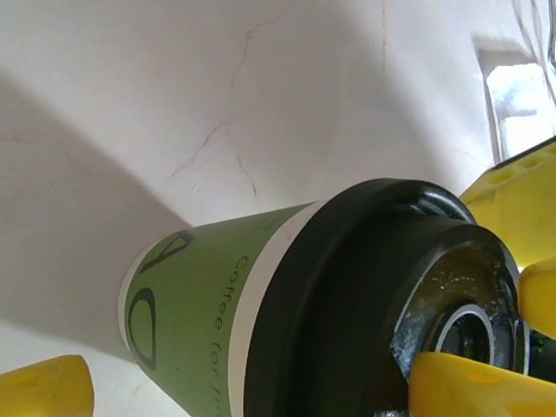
Is the cup at pixel column 216, row 325 more distant from the camera than 200 millimetres? Answer: No
Is pixel column 485, row 185 more distant from the camera than 100 millimetres? Answer: Yes
Is pixel column 489, row 101 more distant from the camera than 300 millimetres? Answer: Yes
Is pixel column 36, row 159 more distant from the camera than 410 millimetres? Answer: No
Is pixel column 441, row 278 more distant from the camera than 150 millimetres? Answer: No
Is pixel column 247, row 12 more distant from the camera than 600 millimetres? Answer: No
Work out how far pixel column 544, row 171 is from the camera's viewpoint. Roughly is fine. Don't use digits. Answer: One hundred seventy-six millimetres
quick q: pixel column 146, row 198 under 100 millimetres from the cam? Answer: No
